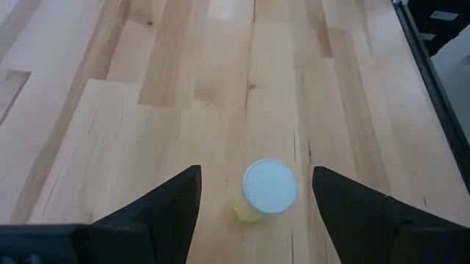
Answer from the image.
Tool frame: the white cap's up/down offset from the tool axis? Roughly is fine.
Down 5 mm
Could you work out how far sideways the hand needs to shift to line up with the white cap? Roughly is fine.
Right 5 mm
